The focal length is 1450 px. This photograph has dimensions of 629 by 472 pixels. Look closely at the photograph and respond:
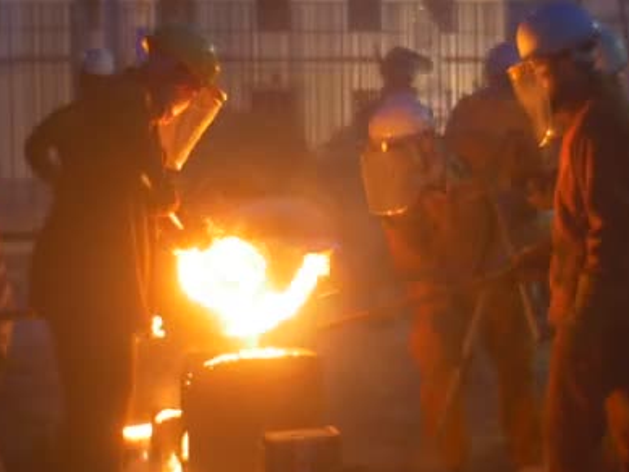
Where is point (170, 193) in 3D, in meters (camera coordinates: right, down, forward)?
(-0.54, -0.16, 5.49)

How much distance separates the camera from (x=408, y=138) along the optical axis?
7.01 m

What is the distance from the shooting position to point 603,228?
5.07 meters

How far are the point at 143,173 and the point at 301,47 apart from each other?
1664cm

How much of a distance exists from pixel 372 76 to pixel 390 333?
27.6 ft

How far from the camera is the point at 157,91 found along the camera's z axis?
572cm

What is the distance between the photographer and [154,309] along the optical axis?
5.90 m

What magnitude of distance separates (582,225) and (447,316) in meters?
1.82

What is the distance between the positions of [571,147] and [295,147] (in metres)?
11.5

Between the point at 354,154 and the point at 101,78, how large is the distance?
31.9 ft

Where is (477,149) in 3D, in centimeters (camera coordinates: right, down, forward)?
(83, -44, 732)

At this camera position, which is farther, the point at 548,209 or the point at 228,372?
the point at 548,209

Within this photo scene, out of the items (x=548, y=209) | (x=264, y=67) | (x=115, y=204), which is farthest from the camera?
(x=264, y=67)

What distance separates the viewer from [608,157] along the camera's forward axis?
5.08 m

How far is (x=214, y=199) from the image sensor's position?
9532 millimetres

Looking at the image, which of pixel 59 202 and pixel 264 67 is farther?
pixel 264 67

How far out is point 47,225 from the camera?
5392 mm

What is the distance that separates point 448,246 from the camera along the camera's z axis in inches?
277

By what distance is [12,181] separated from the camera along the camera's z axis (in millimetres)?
20798

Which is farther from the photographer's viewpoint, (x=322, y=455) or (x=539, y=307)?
(x=539, y=307)

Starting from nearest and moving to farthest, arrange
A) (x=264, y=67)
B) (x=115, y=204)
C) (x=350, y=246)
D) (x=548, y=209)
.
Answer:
1. (x=115, y=204)
2. (x=548, y=209)
3. (x=350, y=246)
4. (x=264, y=67)

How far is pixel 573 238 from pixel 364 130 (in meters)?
5.92

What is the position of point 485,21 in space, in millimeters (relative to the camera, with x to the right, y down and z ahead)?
(2626, -3282, 22198)
